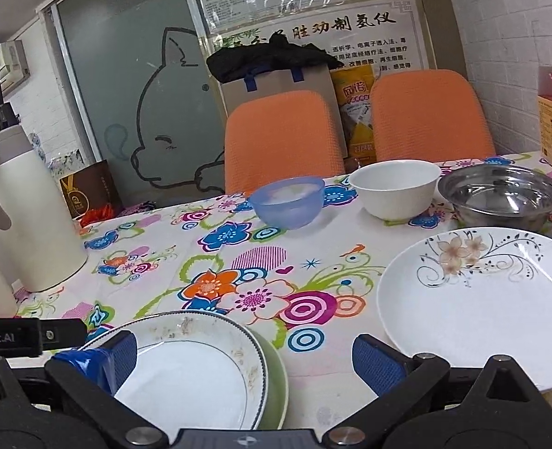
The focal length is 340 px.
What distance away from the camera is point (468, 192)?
351mm

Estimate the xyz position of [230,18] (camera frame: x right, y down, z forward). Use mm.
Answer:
(-176, -887, 1298)

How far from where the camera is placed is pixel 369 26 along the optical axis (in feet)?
3.993

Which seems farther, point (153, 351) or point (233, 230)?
point (233, 230)

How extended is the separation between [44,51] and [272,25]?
4.344 feet

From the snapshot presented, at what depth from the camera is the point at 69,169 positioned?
1796 mm

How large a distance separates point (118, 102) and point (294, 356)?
172.7 centimetres

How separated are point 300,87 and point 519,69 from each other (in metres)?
0.774

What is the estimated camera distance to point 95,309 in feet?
1.161

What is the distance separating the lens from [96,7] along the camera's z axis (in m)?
1.353

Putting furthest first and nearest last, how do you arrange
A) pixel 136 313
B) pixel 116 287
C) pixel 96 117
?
1. pixel 96 117
2. pixel 116 287
3. pixel 136 313

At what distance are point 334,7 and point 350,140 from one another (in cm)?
57.3

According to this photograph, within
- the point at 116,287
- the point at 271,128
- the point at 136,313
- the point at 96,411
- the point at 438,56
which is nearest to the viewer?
the point at 96,411

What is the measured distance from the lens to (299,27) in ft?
4.189

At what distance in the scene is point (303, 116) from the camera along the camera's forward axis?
38.01 inches

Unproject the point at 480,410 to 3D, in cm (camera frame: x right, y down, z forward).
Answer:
(4.4, 3.7, 5.5)

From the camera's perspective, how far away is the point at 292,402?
0.196 m

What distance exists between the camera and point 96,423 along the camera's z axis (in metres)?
0.053

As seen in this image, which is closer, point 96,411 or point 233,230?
point 96,411

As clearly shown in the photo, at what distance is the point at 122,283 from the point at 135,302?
64 millimetres

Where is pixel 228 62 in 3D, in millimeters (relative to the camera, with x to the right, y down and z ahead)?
(-171, -628, 1231)

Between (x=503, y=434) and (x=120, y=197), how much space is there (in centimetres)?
198.4

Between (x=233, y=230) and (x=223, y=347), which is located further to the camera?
(x=233, y=230)
